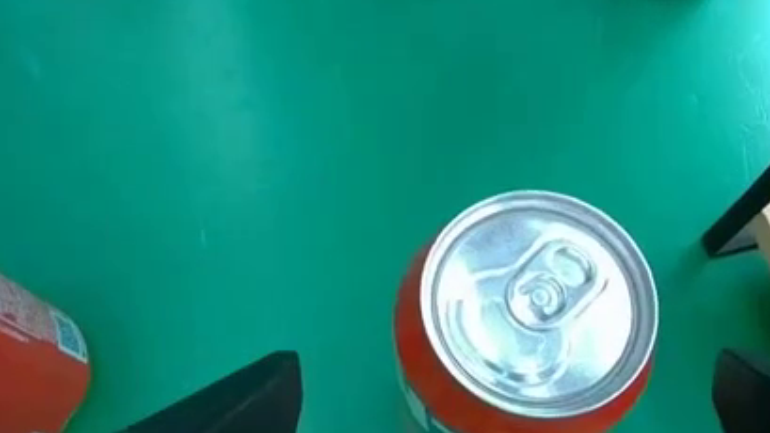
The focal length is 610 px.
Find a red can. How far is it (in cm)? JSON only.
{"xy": [522, 328], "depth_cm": 13.4}
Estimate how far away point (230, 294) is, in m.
0.256
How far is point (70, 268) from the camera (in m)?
0.255
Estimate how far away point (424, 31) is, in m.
0.319
